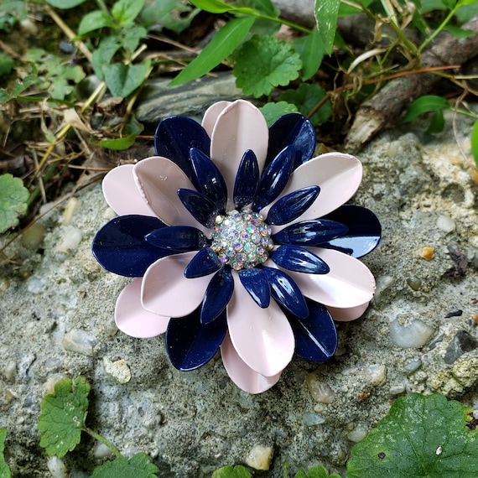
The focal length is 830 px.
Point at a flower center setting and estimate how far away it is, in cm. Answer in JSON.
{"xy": [241, 239], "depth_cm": 20.3}
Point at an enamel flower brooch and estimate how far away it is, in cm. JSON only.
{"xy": [238, 243], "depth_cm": 20.3}
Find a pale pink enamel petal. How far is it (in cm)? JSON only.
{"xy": [238, 139], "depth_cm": 20.6}
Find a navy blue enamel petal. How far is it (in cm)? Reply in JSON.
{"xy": [127, 245], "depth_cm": 20.1}
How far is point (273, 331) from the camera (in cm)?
20.1
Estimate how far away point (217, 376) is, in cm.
21.8
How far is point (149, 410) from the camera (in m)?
0.219
